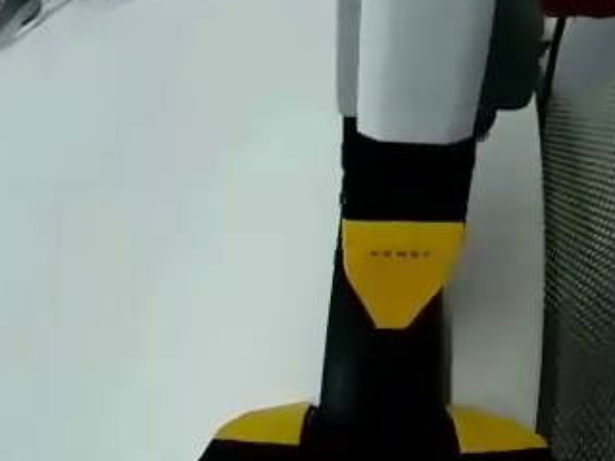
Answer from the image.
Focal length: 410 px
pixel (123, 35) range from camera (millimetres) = 336
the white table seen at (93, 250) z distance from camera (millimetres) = 180
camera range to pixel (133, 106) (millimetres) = 249
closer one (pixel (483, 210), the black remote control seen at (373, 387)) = black remote control seen at (373, 387)
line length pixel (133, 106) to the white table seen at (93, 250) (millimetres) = 115
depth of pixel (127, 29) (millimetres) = 344
